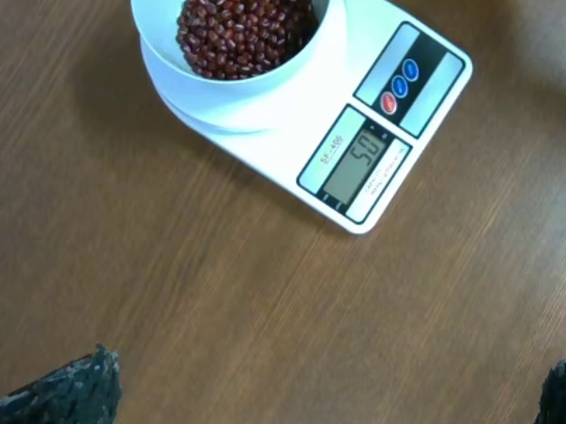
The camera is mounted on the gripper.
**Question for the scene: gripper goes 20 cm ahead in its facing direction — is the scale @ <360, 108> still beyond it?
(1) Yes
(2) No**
(1) Yes

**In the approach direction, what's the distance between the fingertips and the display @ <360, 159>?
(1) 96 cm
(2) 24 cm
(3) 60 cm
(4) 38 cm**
(2) 24 cm

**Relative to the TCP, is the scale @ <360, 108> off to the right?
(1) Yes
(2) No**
(1) Yes

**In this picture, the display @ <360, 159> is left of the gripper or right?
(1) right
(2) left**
(1) right

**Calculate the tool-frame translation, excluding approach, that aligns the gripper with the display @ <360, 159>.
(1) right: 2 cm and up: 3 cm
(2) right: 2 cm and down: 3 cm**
(2) right: 2 cm and down: 3 cm

